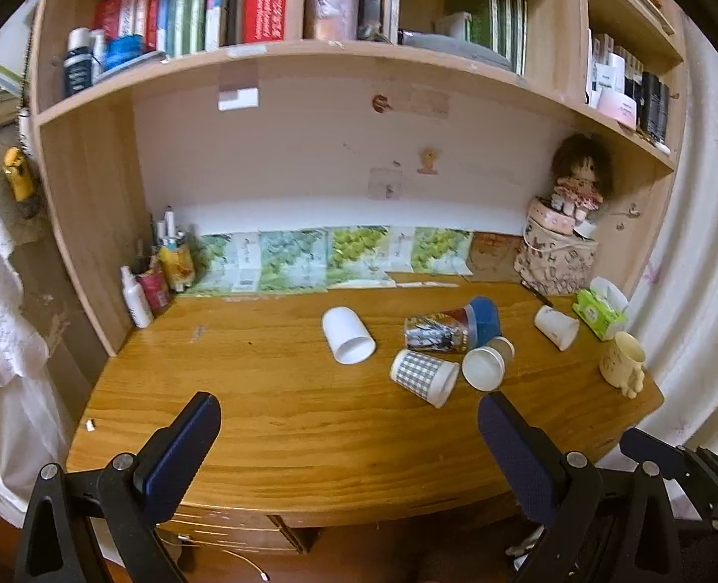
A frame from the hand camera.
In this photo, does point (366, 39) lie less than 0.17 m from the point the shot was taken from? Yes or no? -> No
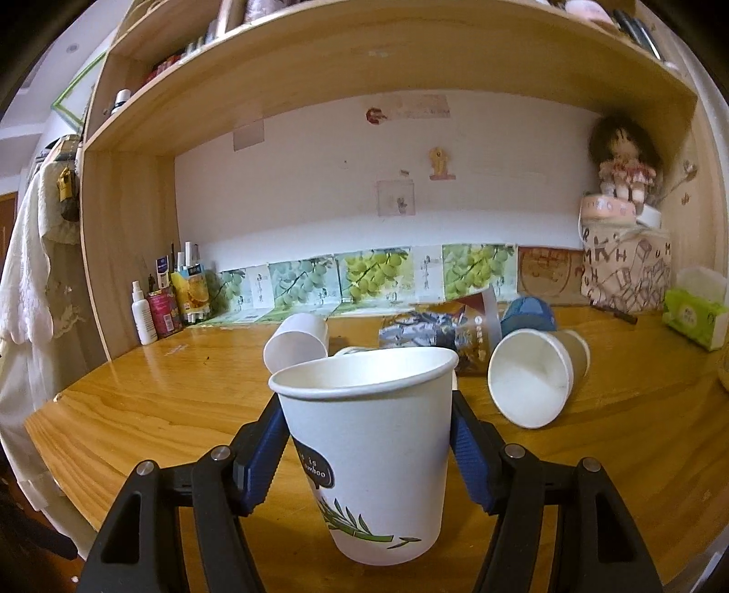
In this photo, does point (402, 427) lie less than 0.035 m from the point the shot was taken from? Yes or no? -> No
